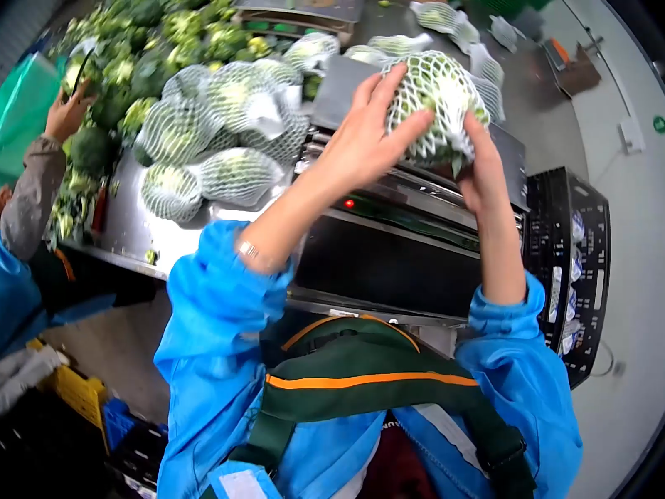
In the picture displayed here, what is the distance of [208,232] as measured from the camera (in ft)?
0.757

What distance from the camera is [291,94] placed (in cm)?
44.3

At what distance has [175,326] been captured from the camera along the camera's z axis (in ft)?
0.650

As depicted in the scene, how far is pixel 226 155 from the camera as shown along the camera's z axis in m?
0.432

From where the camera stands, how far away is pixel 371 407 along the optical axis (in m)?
0.178

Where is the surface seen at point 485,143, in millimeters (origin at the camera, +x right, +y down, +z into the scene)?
(160, -108, 215)

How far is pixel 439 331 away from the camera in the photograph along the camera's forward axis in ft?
3.947

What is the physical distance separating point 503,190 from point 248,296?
0.907 ft

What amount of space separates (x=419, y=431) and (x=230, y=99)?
52.2 cm

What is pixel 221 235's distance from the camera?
24.0 centimetres

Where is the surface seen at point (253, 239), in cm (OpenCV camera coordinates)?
(-7.4, -1.0, 23.3)

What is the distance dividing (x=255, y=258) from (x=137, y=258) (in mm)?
459

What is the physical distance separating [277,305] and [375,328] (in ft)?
0.795

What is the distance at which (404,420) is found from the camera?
7.01 inches

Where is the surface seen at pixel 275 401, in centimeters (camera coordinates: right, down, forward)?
(-4.9, 13.5, 19.3)

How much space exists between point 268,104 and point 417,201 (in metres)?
0.360

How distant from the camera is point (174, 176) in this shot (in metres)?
0.408
